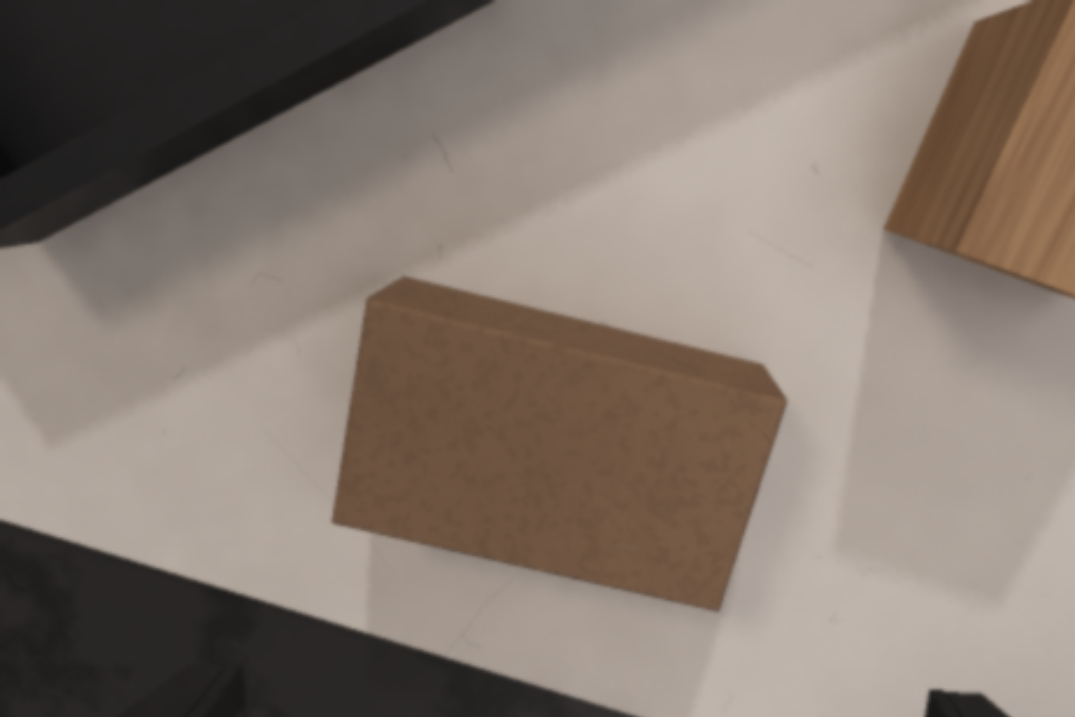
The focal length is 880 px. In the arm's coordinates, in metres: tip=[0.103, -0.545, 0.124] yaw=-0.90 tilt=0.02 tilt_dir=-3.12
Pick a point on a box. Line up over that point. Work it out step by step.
Box: pixel (554, 443)
Going straight down, the gripper lands at: (595, 516)
Error right in the picture ≈ -0.008 m
Error up in the picture ≈ 0.014 m
Picture right, in the arm's axes = (cos(yaw), sin(yaw)) = (cos(-0.90), sin(-0.90)) = (0.622, -0.783)
Picture up, in the arm's axes = (-sin(yaw), cos(yaw)) = (0.783, 0.622)
Move = error right × picture right + error up × picture up = -0.008 × (0.622, -0.783) + 0.014 × (0.783, 0.622) = (0.006, 0.015) m
Goal = tip + move = (0.103, -0.545) + (0.006, 0.015) = (0.109, -0.530) m
Distance to move = √(0.006² + 0.015²) = 0.016 m
Lined up before moving (within 0.02 m)? 0.016 < 0.02, so yes
